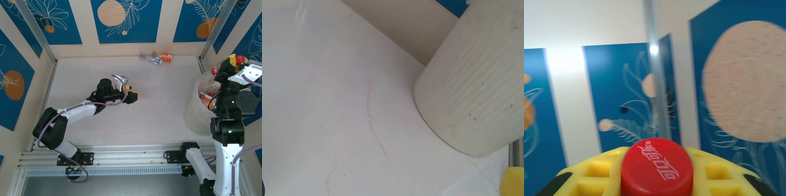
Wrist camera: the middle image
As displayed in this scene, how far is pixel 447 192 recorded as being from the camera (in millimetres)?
375

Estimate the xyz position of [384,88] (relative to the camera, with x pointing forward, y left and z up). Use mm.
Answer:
(469, 17, 18)

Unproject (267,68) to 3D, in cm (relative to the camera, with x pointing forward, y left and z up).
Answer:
(35.1, 19.2, 4.5)

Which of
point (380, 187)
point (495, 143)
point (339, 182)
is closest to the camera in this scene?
point (339, 182)

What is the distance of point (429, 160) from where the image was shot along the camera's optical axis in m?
0.40

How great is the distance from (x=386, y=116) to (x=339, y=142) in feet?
0.36

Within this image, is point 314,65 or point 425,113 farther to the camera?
point 425,113

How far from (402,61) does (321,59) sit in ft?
0.71

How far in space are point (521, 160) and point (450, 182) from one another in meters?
0.25

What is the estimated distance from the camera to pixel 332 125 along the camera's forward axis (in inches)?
13.62

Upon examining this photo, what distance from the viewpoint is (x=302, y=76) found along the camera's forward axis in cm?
37.7

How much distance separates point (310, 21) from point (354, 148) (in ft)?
1.00

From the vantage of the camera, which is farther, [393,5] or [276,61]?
[393,5]

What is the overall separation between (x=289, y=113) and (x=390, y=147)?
0.521 feet

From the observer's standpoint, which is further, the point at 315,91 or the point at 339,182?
the point at 315,91

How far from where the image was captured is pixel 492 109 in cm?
38.3

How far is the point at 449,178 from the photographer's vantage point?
39.8cm

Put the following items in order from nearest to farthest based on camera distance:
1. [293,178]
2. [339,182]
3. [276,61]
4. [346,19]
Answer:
[293,178] → [339,182] → [276,61] → [346,19]

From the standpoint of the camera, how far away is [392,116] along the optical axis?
0.43 m

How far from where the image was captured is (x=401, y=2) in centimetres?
64.1

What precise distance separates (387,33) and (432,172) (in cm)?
44.4

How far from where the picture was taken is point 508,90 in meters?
0.36

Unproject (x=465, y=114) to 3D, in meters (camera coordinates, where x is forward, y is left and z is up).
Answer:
(0.408, -0.120, -0.027)
